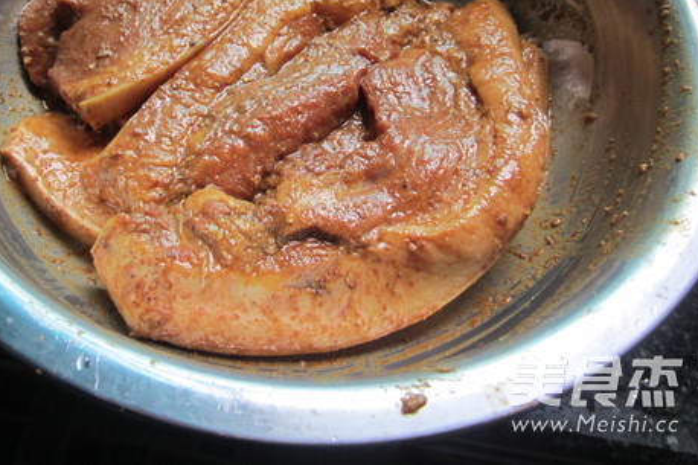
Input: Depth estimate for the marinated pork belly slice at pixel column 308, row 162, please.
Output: around 27.1 cm
